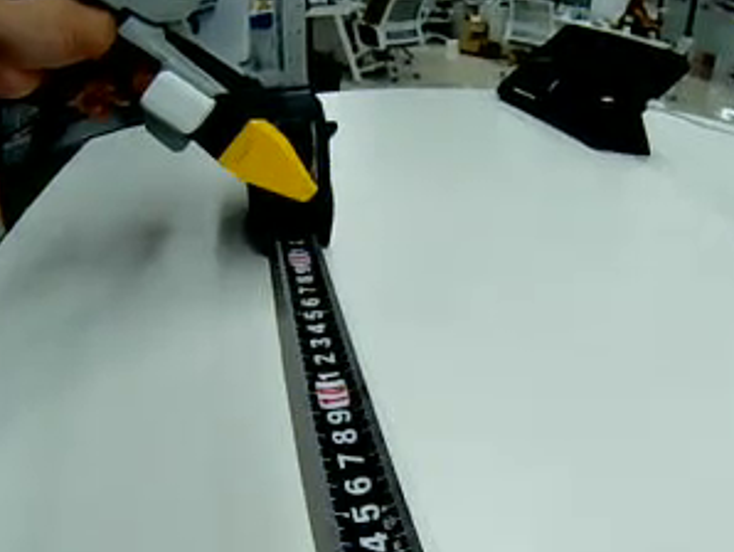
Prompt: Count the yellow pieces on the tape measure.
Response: There is one yellow piece.

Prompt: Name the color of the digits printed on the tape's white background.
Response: The tape's background is black, not white, and most of its digits are white.

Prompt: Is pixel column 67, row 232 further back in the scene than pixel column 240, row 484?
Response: Yes.

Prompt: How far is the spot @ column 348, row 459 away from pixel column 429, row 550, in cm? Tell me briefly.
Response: About 3.8 centimeters apart.

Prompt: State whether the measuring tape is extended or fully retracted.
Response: Extended

